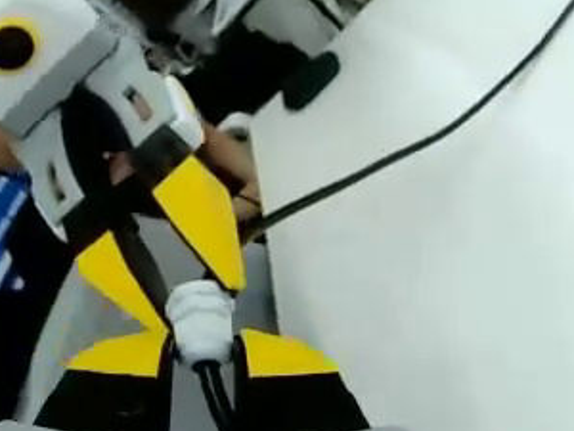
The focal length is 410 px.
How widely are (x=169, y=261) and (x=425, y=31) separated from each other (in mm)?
366

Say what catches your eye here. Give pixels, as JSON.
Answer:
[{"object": "dark cable", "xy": [224, 412]}]

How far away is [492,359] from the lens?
19.9 centimetres

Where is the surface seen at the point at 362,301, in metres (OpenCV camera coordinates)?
(0.057, 0.064, 0.293)

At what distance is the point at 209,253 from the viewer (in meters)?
0.145

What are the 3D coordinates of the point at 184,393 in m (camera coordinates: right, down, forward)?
(-0.069, 0.138, 0.282)

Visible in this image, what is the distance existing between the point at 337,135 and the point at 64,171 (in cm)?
32.8

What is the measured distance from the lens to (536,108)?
256mm

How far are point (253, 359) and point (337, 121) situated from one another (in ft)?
1.259

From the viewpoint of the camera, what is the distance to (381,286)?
28.8 cm

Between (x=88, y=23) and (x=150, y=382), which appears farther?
(x=88, y=23)

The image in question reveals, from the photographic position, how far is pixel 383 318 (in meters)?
0.271

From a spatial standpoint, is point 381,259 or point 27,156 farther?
point 381,259

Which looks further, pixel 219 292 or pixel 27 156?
pixel 27 156

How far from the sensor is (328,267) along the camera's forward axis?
33.8 cm

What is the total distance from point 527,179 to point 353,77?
292mm

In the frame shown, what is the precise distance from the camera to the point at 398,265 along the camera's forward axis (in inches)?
11.32

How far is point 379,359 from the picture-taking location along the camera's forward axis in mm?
253
